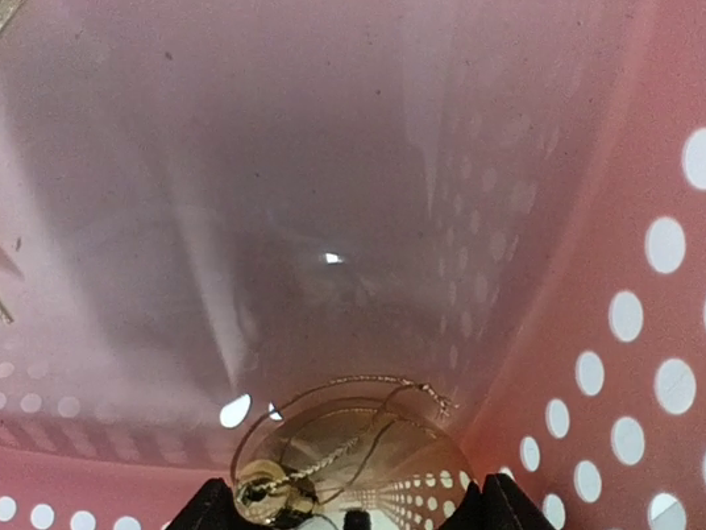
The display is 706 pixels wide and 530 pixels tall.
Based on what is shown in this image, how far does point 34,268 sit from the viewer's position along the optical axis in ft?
0.242

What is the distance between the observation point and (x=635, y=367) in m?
0.062

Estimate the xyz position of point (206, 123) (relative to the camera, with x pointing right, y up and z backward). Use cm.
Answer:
(-2.2, 2.1, -6.2)

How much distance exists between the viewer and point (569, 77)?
61 mm

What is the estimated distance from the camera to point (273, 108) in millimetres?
62

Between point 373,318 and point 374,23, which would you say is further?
point 373,318

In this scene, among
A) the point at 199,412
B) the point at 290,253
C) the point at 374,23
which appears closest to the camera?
the point at 374,23

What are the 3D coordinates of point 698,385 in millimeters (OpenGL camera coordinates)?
(48, -17, -49)

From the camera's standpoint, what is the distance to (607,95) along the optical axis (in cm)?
6.2

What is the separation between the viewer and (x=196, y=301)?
83mm

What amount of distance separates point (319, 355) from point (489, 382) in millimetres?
44

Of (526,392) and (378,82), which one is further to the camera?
(526,392)

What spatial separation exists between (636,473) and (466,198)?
2.17 inches

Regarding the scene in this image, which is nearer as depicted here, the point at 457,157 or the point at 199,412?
the point at 457,157

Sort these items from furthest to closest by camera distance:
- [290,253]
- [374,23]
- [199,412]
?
[199,412], [290,253], [374,23]

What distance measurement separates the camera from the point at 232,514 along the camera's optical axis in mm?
80

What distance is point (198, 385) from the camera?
0.098m

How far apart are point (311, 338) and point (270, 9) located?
0.205 feet

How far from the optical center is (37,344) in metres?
0.086

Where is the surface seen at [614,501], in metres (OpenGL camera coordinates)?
(0.046, -0.041, -0.063)

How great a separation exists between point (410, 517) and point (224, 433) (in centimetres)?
5.8

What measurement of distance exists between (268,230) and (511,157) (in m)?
0.042

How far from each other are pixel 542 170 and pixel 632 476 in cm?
5.4
